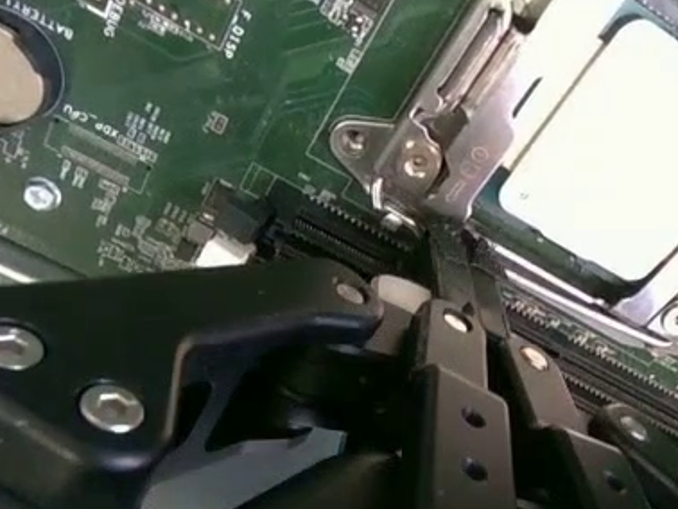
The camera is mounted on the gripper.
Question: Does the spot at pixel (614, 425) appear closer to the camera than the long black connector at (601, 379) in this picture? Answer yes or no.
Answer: Yes.

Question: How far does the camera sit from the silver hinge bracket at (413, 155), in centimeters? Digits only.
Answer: 14

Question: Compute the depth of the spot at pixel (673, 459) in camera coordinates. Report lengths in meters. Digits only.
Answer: 0.11

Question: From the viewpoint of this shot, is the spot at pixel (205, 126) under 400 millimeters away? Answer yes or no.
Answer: Yes.

